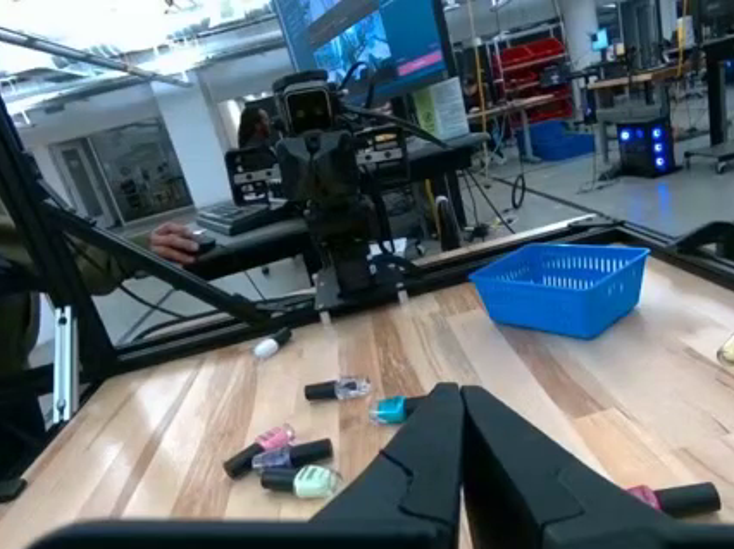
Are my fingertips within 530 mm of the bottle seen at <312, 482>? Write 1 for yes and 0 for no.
1
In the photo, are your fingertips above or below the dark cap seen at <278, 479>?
above
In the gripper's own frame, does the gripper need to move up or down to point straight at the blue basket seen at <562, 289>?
down
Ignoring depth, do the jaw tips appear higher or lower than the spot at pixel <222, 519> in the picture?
higher
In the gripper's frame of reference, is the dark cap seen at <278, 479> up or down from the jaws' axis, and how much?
down by 206 mm
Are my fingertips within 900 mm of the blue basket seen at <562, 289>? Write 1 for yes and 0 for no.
1
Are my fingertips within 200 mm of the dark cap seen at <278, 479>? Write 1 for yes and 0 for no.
0
